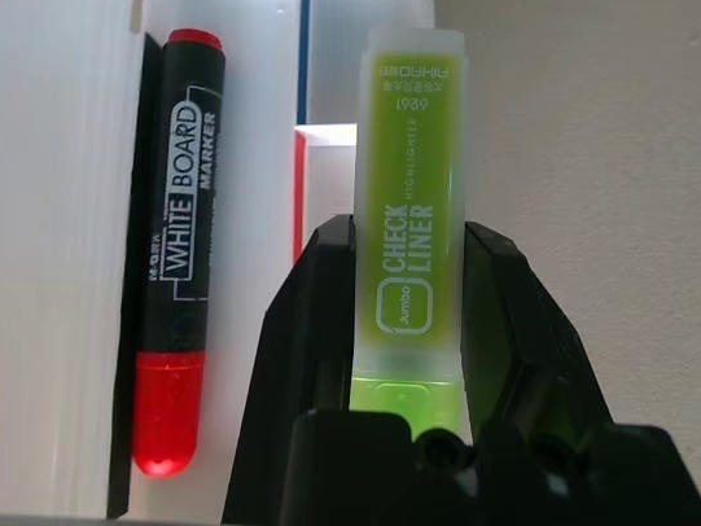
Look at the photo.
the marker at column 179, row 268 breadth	0.016 meters
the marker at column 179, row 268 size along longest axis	0.126 meters
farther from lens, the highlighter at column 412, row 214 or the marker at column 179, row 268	The marker
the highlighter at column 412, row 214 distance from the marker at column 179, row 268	0.071 meters
